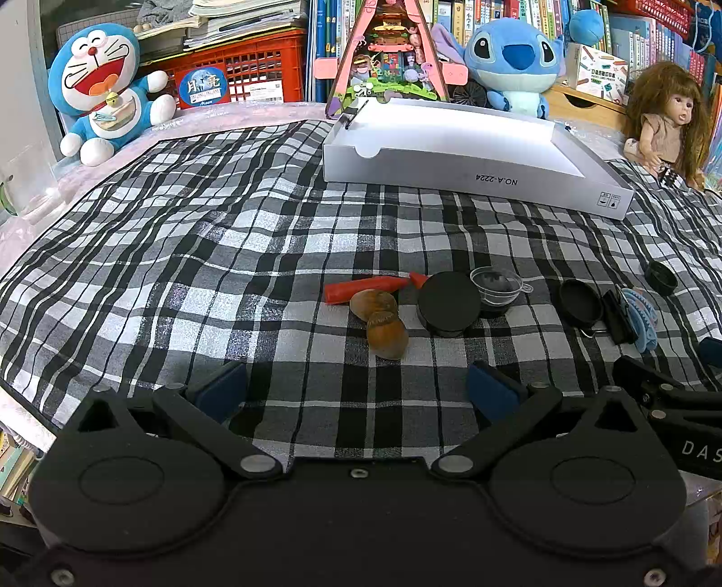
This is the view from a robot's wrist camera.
The camera sees the black lid at (579, 301) at a depth of 179 mm.
The black round case at (448, 304) appears at a camera distance of 167 mm.
The distance separating pixel (207, 83) and the black lid at (579, 301) is roughly 639 mm.
The distance between the lens and the red crayon at (360, 285) is 183 mm.
